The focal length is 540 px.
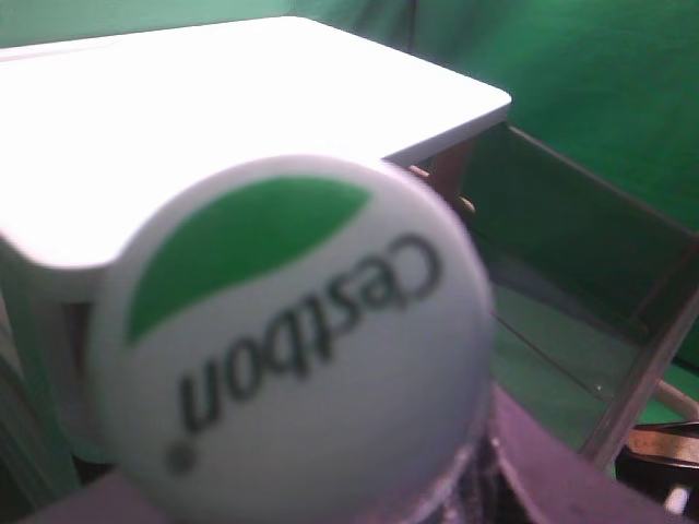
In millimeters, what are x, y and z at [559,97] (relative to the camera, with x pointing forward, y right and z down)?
(558, 217, -151)

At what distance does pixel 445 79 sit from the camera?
16.50 inches

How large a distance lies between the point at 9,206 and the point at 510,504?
0.212 m

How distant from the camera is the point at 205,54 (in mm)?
390

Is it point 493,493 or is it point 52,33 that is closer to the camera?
point 493,493

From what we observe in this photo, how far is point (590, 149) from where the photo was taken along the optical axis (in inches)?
22.03

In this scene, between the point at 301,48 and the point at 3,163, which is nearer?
the point at 3,163

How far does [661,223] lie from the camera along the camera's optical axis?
1.170 ft

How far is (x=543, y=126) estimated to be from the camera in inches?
22.82

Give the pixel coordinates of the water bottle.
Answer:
(296, 338)

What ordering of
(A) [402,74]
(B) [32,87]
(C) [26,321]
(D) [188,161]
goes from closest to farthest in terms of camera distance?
1. (C) [26,321]
2. (D) [188,161]
3. (B) [32,87]
4. (A) [402,74]

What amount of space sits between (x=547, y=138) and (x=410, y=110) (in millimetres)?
289

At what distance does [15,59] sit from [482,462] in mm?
369

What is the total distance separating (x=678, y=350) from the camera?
606 mm

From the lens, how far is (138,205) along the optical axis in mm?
220

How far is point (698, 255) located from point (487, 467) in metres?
0.347

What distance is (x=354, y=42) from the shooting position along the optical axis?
47.4cm

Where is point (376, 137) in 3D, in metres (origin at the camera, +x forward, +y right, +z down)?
(0.311, 0.015, -0.062)

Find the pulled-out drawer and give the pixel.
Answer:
[569,294]
